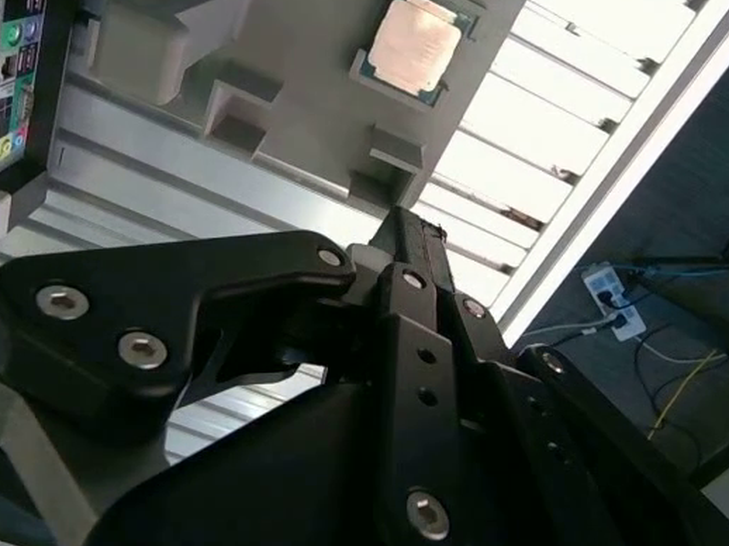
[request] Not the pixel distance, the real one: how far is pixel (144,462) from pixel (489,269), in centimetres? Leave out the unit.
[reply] 35.9
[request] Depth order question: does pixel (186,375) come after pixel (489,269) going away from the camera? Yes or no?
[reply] no
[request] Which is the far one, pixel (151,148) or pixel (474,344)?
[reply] pixel (151,148)
